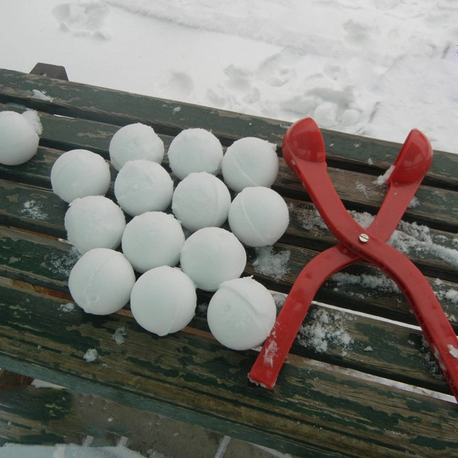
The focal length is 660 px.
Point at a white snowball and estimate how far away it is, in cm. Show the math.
Location: (241, 314)
Edge pixels: (231, 348), (251, 278)
Size in pixels = √((251 - 231)² + (348 - 278)²) = 73 px
Real size ≈ 7.0 cm
Distance from the camera = focal length · real size / size in pixels = 660 · 7.0 / 73 = 63.3 cm
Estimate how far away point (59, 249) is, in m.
0.725
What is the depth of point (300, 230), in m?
0.733
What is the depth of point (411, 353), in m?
0.660
